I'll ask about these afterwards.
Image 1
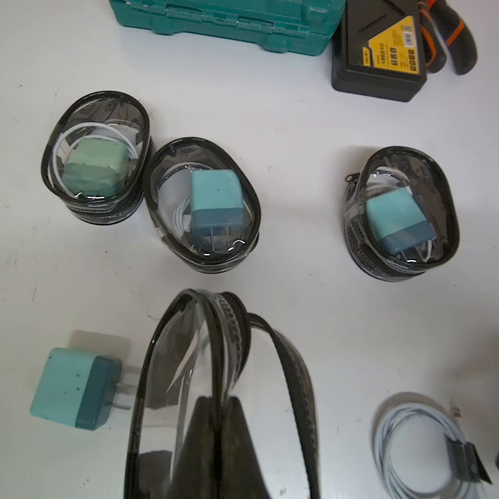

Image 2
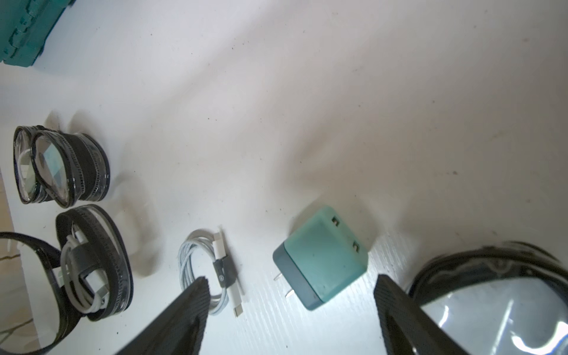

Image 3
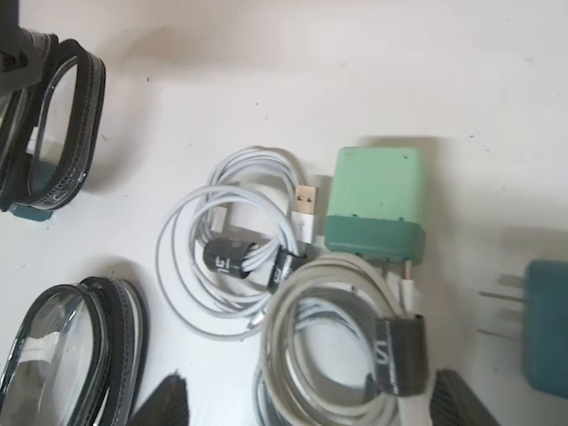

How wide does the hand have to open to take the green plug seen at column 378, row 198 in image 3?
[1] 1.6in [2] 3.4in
1

